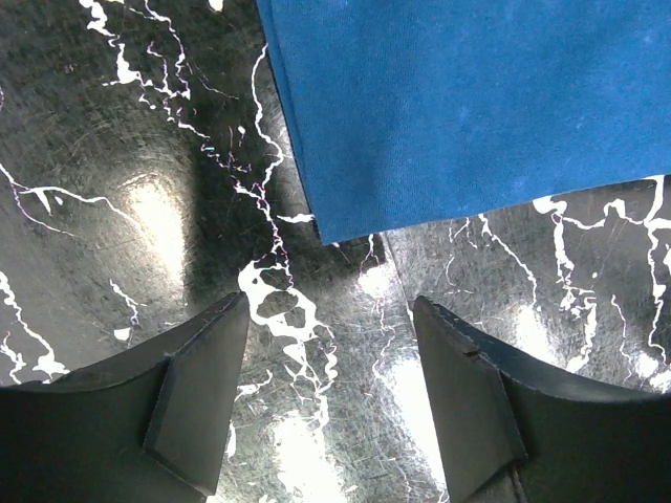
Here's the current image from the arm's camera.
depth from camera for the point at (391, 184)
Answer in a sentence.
In this image, the depth of the point at (391, 184) is roughly 155 mm.
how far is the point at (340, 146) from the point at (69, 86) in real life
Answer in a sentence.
distance from the point at (69, 86) to the point at (340, 146) is roughly 91 mm
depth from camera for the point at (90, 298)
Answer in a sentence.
In camera coordinates, the point at (90, 298) has a depth of 155 mm.
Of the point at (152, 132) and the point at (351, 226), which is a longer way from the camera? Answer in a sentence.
When the point at (152, 132) and the point at (351, 226) are compared by camera distance, the farther is the point at (351, 226).
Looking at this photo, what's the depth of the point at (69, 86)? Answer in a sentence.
In this image, the depth of the point at (69, 86) is roughly 130 mm.
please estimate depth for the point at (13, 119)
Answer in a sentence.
In camera coordinates, the point at (13, 119) has a depth of 131 mm.
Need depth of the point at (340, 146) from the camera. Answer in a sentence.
The estimated depth of the point at (340, 146) from the camera is 149 mm.
